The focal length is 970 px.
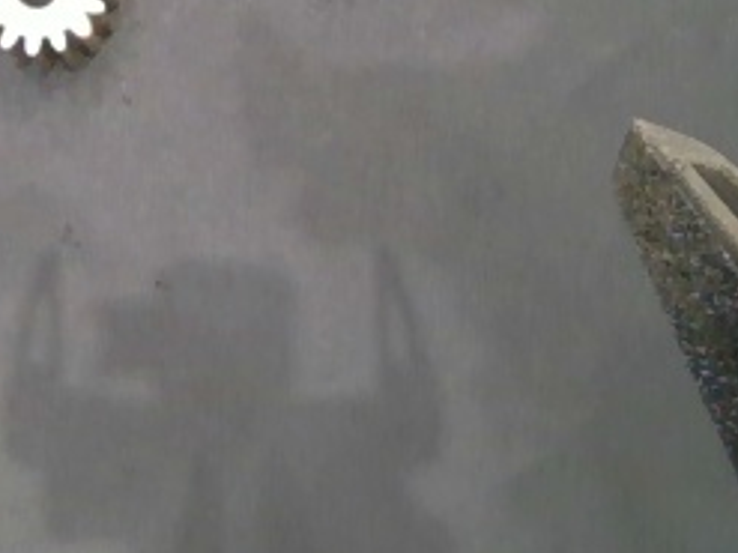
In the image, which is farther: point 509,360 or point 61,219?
point 509,360

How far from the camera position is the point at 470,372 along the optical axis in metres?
0.31

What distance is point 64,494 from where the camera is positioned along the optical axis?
0.969 ft

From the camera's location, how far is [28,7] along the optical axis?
0.890 ft

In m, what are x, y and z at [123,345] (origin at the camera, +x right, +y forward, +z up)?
(-0.076, 0.296, -0.022)

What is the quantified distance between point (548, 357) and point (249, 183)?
105 mm

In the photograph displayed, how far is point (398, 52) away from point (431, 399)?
4.21 inches

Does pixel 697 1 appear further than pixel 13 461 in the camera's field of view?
Yes

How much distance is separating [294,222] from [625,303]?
103mm

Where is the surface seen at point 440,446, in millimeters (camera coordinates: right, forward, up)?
(19, 312, -51)

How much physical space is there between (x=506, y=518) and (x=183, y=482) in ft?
0.32

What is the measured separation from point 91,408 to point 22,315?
0.04 m

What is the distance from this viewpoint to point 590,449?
0.32 m

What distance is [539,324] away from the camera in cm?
31.5

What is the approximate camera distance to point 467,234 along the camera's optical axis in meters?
0.31

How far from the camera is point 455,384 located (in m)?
0.31

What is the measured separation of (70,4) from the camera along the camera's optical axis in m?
0.27

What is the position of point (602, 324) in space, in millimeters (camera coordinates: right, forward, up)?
(67, 317, -14)

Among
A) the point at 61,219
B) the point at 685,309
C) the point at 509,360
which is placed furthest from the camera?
the point at 509,360

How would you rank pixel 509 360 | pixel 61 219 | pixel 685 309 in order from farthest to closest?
1. pixel 509 360
2. pixel 61 219
3. pixel 685 309

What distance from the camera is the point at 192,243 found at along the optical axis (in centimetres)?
29.8

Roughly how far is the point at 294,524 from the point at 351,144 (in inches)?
4.64
